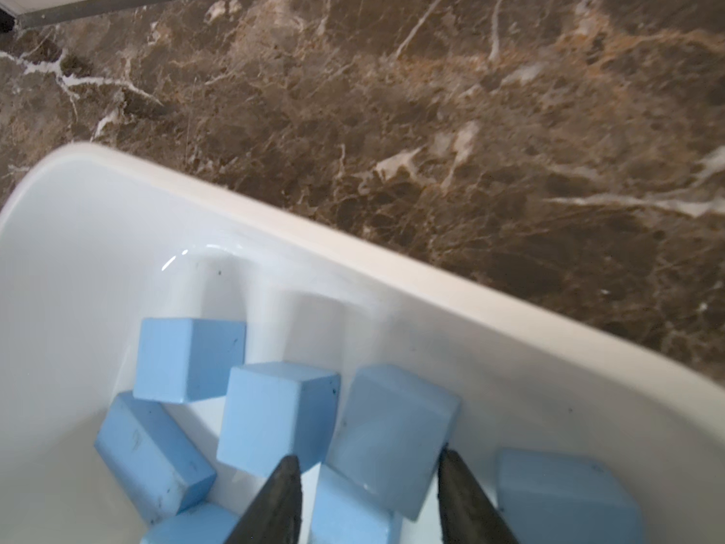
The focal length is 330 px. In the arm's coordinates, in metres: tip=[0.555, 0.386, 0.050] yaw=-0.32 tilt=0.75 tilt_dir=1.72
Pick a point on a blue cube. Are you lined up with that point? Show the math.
Blue cube: at (165, 476)
Going straight down, the gripper lands at: (377, 466)
Offset right in the image ≈ -0.098 m
Offset up in the image ≈ -0.017 m
Image right, in the arm's axes = (cos(yaw), sin(yaw)) = (cos(-0.32), sin(-0.32)) = (0.949, -0.315)
Image up, in the arm's axes = (-sin(yaw), cos(yaw)) = (0.315, 0.949)
Move = offset right · image right + offset up · image up = -0.098 · (0.949, -0.315) + (-0.017) · (0.315, 0.949) = (-0.098, 0.015) m
New position = tip + move = (0.555, 0.386) + (-0.098, 0.015) = (0.457, 0.401) m
Length of the move = √((-0.098)² + 0.015²) = 0.099 m
Lined up (within 0.02 m)? 0.099 ≥ 0.02, so no
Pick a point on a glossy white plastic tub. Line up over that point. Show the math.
Glossy white plastic tub: at (117, 241)
Going straight down, the gripper lands at: (377, 466)
Offset right in the image ≈ -0.119 m
Offset up in the image ≈ 0.075 m
Image right, in the arm's axes = (cos(yaw), sin(yaw)) = (cos(-0.32), sin(-0.32)) = (0.949, -0.315)
Image up, in the arm's axes = (-sin(yaw), cos(yaw)) = (0.315, 0.949)
Move = offset right · image right + offset up · image up = -0.119 · (0.949, -0.315) + 0.075 · (0.315, 0.949) = (-0.089, 0.109) m
New position = tip + move = (0.555, 0.386) + (-0.089, 0.109) = (0.466, 0.495) m
Length of the move = √((-0.089)² + 0.109²) = 0.141 m
Lined up before moving (within 0.02 m)? 0.141 ≥ 0.02, so no
